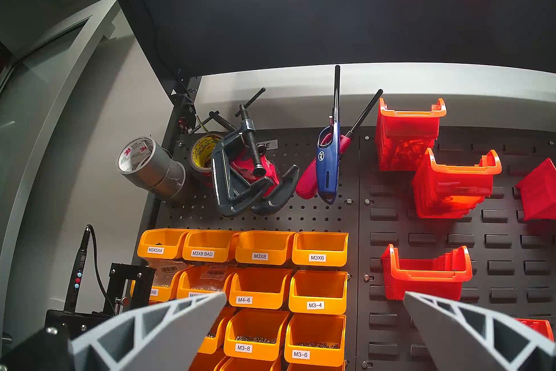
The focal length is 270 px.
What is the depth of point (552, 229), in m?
0.485
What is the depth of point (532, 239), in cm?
48.6
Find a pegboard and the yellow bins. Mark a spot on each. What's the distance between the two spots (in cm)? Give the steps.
Pegboard: pixel (501, 254), depth ~ 48.6 cm
Yellow bins: pixel (258, 294), depth ~ 44.5 cm
Offset in the image plane ~ 44.5 cm
Depth offset = 48.6 - 44.5 = 4.1 cm
Distance = sqrt(offset in the image plane**2 + depth offset**2) = sqrt(44.5**2 + 4.1**2) = 44.7 cm
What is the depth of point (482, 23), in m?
0.498
